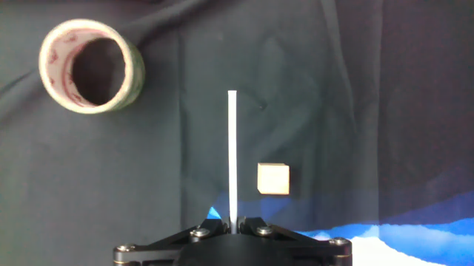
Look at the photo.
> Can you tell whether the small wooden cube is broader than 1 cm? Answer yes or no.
Yes
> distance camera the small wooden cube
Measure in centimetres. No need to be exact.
35 cm
